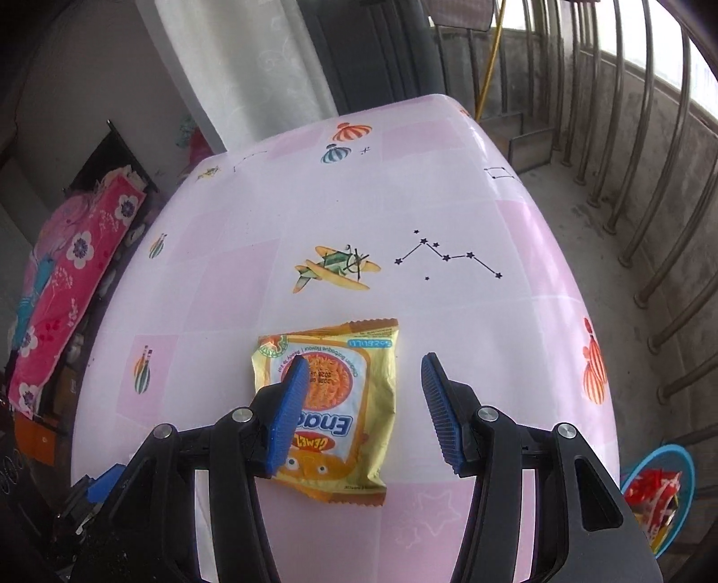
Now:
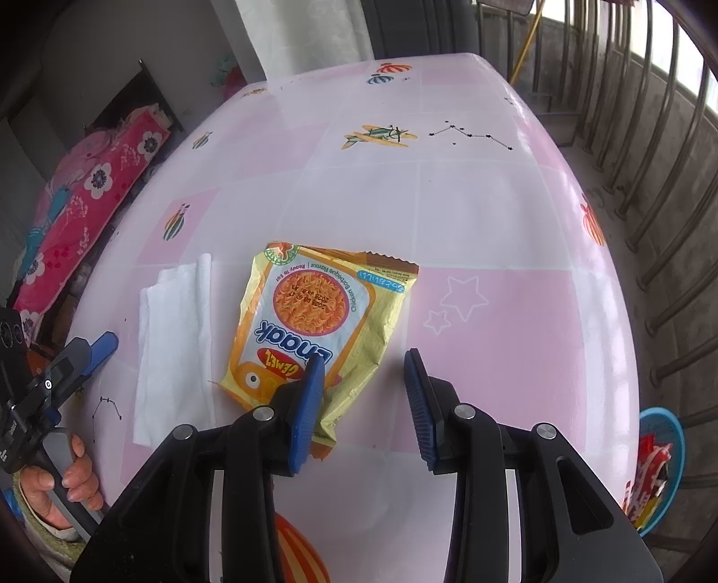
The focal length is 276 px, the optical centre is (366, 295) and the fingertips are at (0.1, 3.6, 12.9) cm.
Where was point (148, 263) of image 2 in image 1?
[128, 417]
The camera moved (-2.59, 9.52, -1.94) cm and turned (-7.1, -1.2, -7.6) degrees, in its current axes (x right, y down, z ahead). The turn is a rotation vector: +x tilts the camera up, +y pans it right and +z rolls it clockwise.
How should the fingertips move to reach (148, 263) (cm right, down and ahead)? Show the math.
Match in image 1: (128, 417)
Lens distortion: too large to triangulate
Depth by eye ≈ 20.7 cm
Right of the camera ≈ -21.4 cm
Down from the camera ≈ -3.1 cm
From the fingertips = (right, down, depth) - fingertips = (-21.4, -3.1, 20.7) - (0.1, 3.6, 12.9) = (-21.5, -6.7, 7.8) cm
Between the fingers? no
